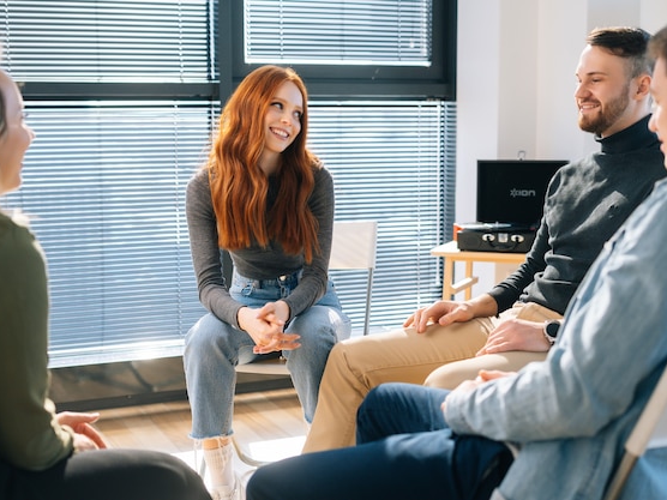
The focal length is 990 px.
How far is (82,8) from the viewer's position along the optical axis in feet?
13.4

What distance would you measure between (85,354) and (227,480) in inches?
60.4

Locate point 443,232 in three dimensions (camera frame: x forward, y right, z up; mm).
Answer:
(4951, 548, 90)

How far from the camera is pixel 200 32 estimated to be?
4311 mm

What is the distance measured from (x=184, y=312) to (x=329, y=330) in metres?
1.64

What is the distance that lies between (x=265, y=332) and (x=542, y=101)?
2.34 meters

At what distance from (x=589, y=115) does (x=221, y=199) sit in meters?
1.11

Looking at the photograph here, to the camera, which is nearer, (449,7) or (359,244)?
(359,244)

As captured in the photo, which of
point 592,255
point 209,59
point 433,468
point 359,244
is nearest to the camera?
point 433,468

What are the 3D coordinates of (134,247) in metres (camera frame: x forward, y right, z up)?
(4.31, -0.86, 0.01)

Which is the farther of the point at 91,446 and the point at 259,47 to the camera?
the point at 259,47

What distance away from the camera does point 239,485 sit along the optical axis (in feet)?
10.1

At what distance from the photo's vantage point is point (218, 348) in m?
2.89

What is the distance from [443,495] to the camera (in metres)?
1.70

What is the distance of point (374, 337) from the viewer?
2.65m

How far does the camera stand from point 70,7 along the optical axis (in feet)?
13.3

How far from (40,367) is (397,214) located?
338 cm

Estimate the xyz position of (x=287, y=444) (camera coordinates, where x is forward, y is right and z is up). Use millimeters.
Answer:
(3783, -176, -740)

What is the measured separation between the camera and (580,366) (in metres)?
1.51

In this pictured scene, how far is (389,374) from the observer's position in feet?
8.47

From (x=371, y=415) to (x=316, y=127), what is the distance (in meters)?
2.72

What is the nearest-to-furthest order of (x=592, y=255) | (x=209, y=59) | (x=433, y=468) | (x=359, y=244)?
(x=433, y=468), (x=592, y=255), (x=359, y=244), (x=209, y=59)

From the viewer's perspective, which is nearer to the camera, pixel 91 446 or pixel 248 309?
pixel 91 446
